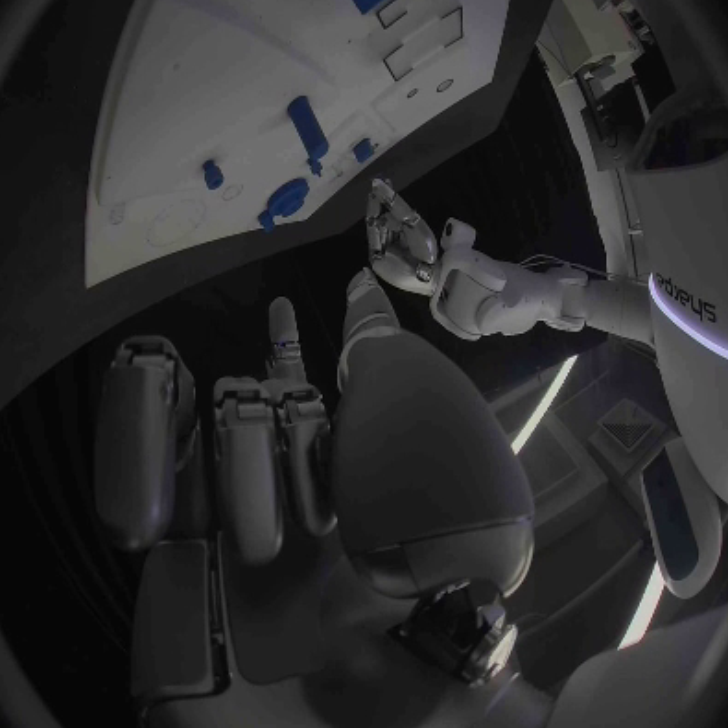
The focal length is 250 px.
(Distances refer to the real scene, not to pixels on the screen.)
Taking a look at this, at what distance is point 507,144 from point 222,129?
5.408 ft

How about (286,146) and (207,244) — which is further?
(207,244)

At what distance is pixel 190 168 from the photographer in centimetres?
12.3

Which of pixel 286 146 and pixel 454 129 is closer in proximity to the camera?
pixel 286 146

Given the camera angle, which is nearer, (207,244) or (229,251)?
(207,244)

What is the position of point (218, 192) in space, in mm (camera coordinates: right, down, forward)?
(-138, -132, 188)

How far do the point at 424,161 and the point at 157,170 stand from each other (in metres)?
0.61

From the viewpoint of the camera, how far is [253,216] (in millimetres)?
290

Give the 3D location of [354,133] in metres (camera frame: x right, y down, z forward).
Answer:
(-0.007, -0.219, 0.244)

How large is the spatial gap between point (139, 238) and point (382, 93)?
262 mm

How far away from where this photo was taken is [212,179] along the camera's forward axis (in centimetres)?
13.2

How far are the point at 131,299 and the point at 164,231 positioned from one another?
12.7 cm

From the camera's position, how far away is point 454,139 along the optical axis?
1.574 feet

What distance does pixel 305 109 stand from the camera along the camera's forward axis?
136 millimetres

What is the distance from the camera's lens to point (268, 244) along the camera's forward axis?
45.0 cm

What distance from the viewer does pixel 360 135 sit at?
25.5 centimetres

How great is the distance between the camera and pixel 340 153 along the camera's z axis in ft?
0.89
